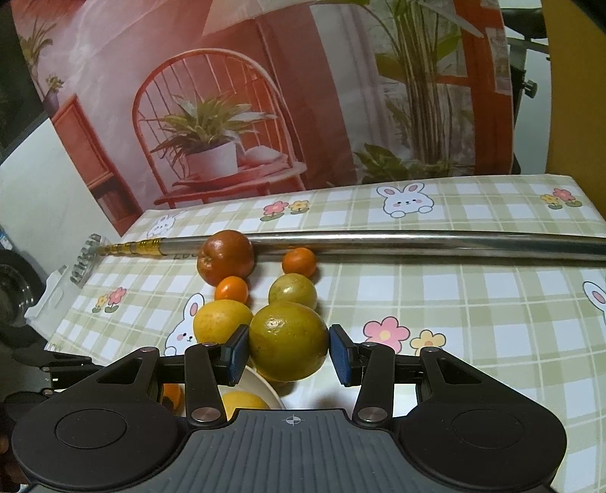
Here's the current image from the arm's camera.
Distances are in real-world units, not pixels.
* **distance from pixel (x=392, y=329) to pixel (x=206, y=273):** 20.4 centimeters.
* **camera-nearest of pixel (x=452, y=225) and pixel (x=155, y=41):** Pixel (x=452, y=225).
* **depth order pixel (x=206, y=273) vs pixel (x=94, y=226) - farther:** Pixel (x=94, y=226).
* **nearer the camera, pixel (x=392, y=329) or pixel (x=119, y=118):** Pixel (x=392, y=329).
